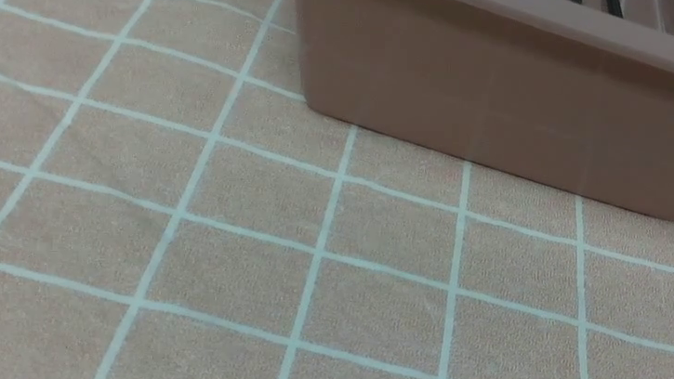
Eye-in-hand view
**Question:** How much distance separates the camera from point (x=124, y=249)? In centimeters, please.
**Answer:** 26.6cm

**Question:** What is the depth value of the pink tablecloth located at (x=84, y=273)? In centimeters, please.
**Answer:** 25.6cm

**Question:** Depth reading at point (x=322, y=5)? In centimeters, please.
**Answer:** 28.0cm

